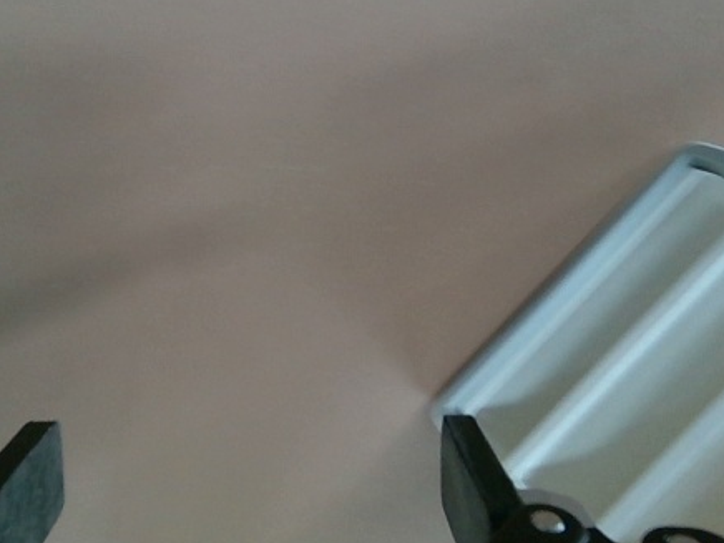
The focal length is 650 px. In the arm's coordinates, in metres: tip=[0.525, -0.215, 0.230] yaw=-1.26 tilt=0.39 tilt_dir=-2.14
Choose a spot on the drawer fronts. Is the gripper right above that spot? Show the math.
Drawer fronts: at (656, 401)
Where the gripper would land: (174, 151)
Offset right in the image ≈ 0.268 m
Offset up in the image ≈ -0.150 m
Image right, in the arm's axes = (cos(yaw), sin(yaw)) = (cos(-1.26), sin(-1.26)) = (0.306, -0.952)
Image up, in the arm's axes = (-sin(yaw), cos(yaw)) = (0.952, 0.306)
Move = offset right · image right + offset up · image up = 0.268 · (0.306, -0.952) + (-0.150) · (0.952, 0.306) = (-0.061, -0.301) m
Goal = tip + move = (0.525, -0.215) + (-0.061, -0.301) = (0.464, -0.516) m
Distance to move = √((-0.061)² + (-0.301)²) = 0.307 m
Lined up (within 0.02 m)? 0.307 ≥ 0.02, so no
